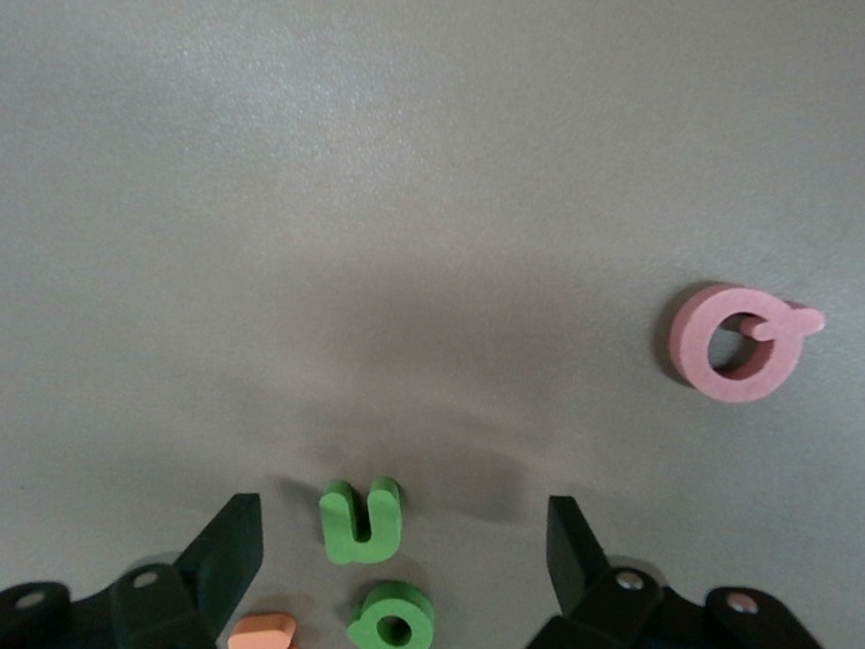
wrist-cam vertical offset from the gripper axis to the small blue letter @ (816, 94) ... No small blue letter visible
can see the orange letter ... Yes
pixel of the round green letter ... (393, 619)
